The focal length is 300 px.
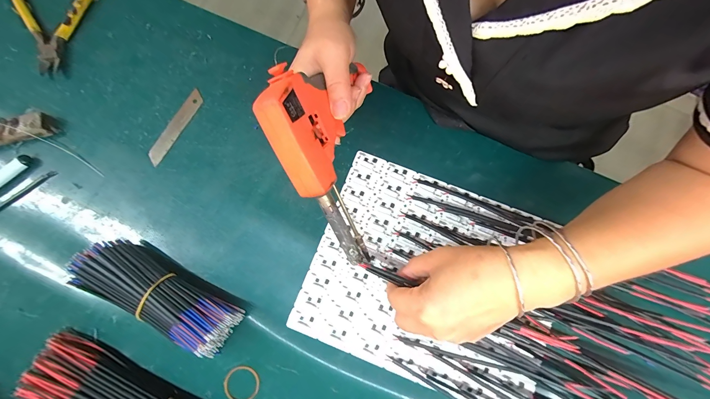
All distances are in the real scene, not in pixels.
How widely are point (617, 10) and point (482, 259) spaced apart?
0.522 feet

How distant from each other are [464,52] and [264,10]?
4.430 feet

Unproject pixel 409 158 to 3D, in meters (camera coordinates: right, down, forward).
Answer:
(0.061, -0.046, 0.338)

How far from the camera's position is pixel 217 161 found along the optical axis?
1.109 feet

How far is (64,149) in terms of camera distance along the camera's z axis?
0.329m

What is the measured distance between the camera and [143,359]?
29.8cm

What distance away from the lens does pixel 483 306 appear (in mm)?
219

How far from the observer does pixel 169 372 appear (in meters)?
0.298

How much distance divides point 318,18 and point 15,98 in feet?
1.142

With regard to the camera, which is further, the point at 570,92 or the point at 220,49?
the point at 220,49

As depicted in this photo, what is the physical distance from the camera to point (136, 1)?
36.9cm

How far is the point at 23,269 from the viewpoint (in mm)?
305

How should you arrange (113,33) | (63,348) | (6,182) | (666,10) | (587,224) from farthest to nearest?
1. (113,33)
2. (6,182)
3. (63,348)
4. (587,224)
5. (666,10)

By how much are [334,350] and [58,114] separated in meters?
0.394

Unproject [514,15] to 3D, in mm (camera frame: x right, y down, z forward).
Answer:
(94, -108, 178)

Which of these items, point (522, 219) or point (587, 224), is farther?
point (522, 219)

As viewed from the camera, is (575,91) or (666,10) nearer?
(666,10)

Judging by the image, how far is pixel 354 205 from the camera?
0.325 meters

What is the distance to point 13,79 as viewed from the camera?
13.08 inches

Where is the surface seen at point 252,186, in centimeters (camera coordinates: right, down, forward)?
(-11.2, -1.4, 33.1)

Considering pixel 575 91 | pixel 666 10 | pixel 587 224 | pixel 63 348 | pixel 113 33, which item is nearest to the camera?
pixel 666 10

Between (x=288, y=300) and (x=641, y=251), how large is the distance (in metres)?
0.292

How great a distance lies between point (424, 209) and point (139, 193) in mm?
307
